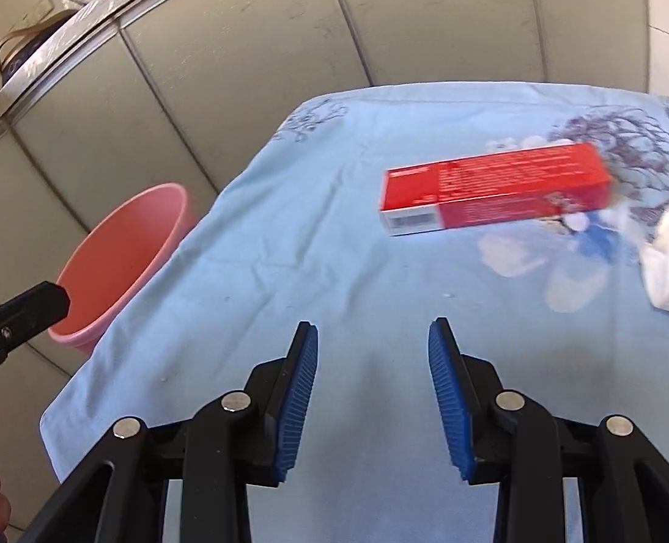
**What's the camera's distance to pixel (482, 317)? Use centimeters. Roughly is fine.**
Around 17 cm.

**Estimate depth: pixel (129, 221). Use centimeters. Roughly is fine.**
About 44 cm from the camera.

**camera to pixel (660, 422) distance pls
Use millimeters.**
102 mm.

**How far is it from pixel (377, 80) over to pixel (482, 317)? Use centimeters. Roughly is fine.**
Looks like 62 cm.

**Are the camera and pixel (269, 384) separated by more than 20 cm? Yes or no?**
no

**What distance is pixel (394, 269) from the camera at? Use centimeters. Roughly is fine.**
Depth: 21 cm.

